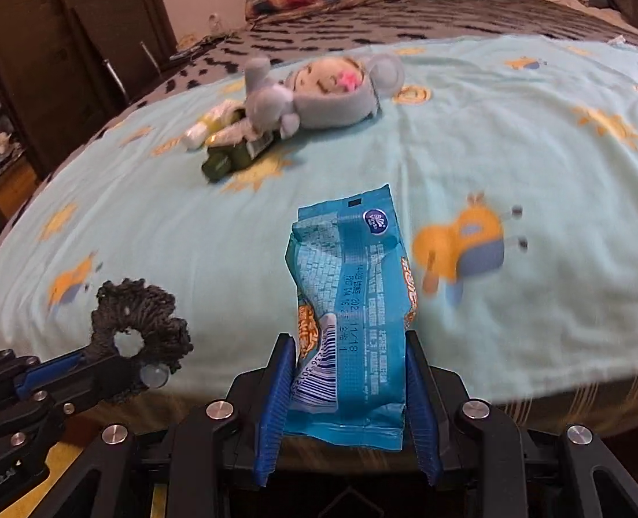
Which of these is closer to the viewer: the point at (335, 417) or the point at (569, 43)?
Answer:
point at (335, 417)
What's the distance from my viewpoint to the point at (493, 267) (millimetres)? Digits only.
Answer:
151
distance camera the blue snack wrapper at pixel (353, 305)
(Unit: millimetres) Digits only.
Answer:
115
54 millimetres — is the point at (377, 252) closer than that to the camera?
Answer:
no
